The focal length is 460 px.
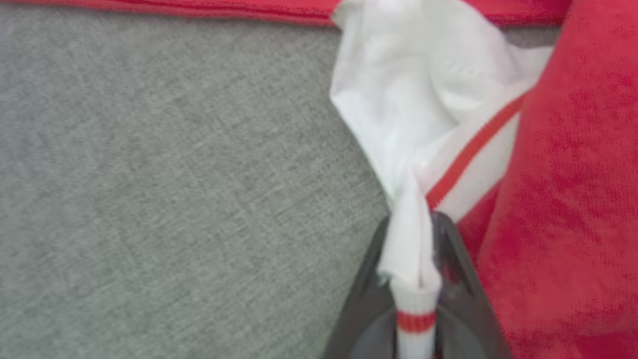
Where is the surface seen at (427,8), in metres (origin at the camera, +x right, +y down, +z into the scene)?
(0.024, -0.038, 0.099)

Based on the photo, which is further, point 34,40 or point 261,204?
point 34,40

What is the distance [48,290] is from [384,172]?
0.081 meters

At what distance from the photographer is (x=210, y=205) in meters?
0.112

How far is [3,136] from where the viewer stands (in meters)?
0.127

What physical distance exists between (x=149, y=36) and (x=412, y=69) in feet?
0.231

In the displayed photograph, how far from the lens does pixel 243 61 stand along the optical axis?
0.121m

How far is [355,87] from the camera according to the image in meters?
0.104

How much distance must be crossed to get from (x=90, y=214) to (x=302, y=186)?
0.051m

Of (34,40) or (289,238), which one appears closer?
(289,238)

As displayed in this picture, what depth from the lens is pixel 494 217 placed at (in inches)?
3.24

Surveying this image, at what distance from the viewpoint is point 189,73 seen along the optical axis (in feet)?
0.402

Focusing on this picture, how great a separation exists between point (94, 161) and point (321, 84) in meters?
0.058

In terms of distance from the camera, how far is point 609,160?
0.070 meters

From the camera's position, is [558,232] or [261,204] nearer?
[558,232]

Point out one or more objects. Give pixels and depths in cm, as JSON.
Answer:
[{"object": "white sleeve", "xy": [415, 81], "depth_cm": 10.1}]

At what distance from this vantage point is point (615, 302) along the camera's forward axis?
0.240 feet

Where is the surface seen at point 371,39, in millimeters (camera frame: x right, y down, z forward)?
(12, -31, 102)
